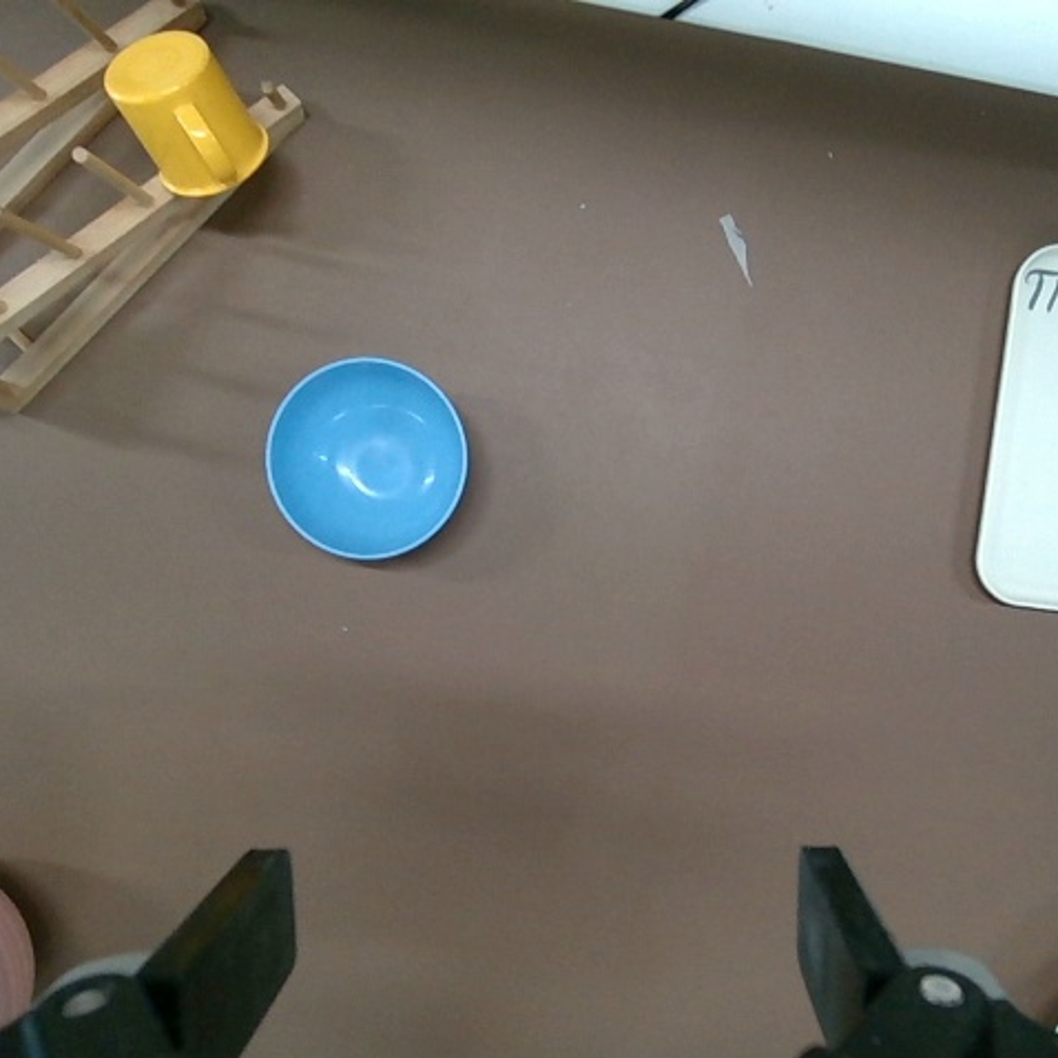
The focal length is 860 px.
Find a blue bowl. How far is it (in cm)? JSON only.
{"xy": [366, 443], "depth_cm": 60.7}
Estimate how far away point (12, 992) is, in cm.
56.2
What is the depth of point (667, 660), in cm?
62.9
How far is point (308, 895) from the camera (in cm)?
63.1
